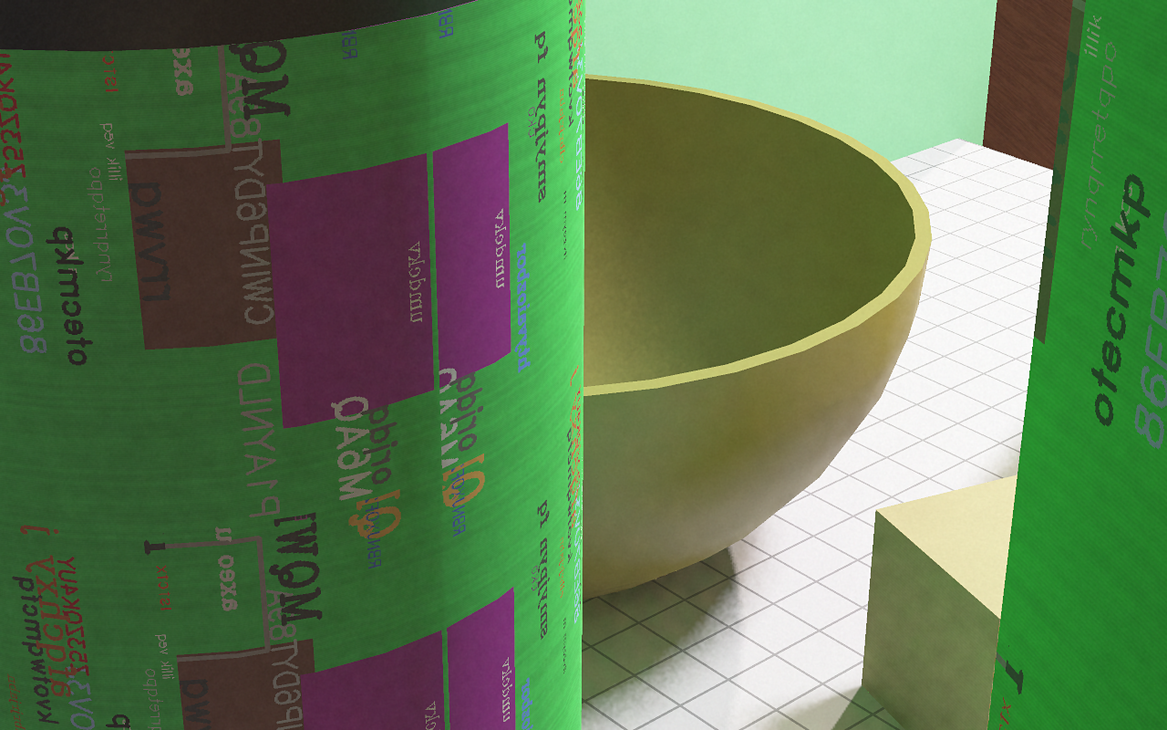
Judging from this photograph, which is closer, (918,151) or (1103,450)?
(1103,450)

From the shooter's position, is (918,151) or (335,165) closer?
(335,165)

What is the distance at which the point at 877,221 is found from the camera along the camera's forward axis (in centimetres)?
39.9

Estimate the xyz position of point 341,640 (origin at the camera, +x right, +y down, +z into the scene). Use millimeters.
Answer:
(-25, 28, 206)

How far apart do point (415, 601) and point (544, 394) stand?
2.6 cm

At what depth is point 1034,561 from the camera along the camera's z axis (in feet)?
0.666

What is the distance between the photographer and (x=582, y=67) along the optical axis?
21.4 cm

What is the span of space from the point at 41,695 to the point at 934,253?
35.7 cm

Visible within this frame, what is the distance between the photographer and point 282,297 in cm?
18.7

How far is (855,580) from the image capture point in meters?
0.384

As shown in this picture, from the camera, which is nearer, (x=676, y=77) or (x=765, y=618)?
(x=765, y=618)

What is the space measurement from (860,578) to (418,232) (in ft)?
0.695

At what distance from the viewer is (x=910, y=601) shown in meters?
0.333

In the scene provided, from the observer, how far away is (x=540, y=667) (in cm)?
23.1

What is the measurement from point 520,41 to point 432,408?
0.037 m

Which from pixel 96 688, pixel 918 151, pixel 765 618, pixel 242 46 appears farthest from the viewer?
pixel 918 151

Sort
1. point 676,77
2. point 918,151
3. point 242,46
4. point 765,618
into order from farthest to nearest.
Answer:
point 918,151, point 676,77, point 765,618, point 242,46

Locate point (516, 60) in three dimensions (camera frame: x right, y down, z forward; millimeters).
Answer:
(-7, -30, 195)

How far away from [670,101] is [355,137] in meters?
0.263

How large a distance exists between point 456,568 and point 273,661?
21 millimetres

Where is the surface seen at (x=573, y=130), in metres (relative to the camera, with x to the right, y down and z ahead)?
(-0.001, -0.025, 0.213)

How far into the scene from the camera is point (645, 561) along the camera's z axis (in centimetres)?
34.4

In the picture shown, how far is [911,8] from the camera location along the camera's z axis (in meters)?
0.566
